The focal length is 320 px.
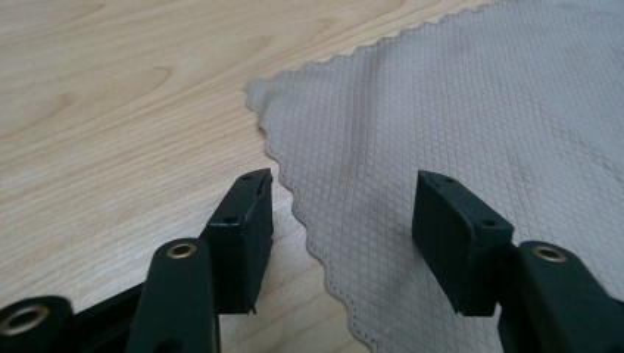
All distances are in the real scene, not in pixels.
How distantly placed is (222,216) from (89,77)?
0.395ft

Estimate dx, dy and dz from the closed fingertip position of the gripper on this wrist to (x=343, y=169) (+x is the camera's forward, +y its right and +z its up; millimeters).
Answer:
(10, 2, 10)

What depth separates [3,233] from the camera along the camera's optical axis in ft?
0.345

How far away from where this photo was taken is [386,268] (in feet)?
0.344

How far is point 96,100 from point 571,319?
0.547 feet

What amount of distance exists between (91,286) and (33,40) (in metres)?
0.131

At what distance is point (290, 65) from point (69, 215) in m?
0.107

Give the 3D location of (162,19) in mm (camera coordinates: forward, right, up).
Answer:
(164, -78, 82)

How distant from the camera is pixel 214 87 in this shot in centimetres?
14.2

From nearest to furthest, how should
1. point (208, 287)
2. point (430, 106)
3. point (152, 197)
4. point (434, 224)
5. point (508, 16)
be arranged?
point (208, 287) → point (434, 224) → point (152, 197) → point (430, 106) → point (508, 16)

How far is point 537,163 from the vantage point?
0.420 feet

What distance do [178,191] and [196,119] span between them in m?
0.034

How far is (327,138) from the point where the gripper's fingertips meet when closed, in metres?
0.029

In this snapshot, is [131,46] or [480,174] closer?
[480,174]

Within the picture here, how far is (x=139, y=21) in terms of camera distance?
16.3 centimetres

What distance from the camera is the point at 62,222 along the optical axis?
0.108 meters

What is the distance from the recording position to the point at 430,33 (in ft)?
0.551

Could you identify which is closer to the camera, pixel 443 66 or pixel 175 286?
pixel 175 286

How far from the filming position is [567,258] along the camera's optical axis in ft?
0.204

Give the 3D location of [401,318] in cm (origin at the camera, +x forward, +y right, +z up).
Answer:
(9.7, 2.7, -4.3)

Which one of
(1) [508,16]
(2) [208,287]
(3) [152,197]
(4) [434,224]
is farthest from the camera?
(1) [508,16]

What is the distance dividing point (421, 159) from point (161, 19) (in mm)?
148

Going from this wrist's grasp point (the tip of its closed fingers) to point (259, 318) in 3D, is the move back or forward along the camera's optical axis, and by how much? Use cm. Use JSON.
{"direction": "back", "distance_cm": 1.8}

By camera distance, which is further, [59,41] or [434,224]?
[59,41]

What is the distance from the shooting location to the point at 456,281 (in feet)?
0.237

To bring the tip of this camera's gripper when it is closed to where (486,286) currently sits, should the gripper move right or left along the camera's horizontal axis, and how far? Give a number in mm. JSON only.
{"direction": "right", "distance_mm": 28}

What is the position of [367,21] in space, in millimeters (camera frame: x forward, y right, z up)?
(171, 29, 84)
